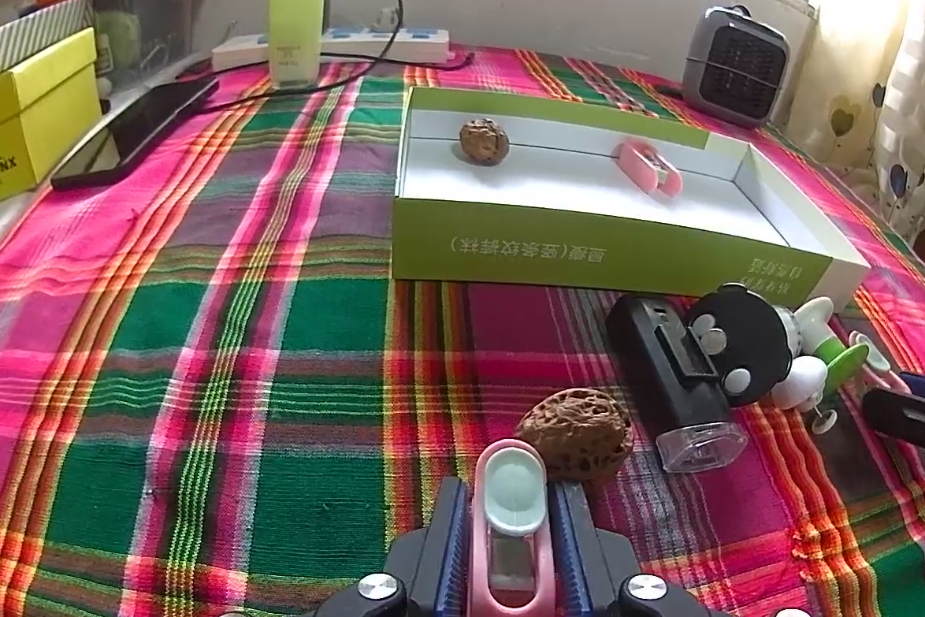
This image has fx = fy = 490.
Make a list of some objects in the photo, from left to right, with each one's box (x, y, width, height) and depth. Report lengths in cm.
white power strip: [212, 28, 238, 44], 40.1 cm
green and white box: [392, 87, 476, 220], 16.6 cm
brown walnut: [459, 118, 51, 47], 24.5 cm
brown walnut: [515, 388, 118, 97], 12.0 cm
gray fan heater: [682, 6, 107, 121], 42.0 cm
black and white toy: [685, 284, 108, 123], 16.2 cm

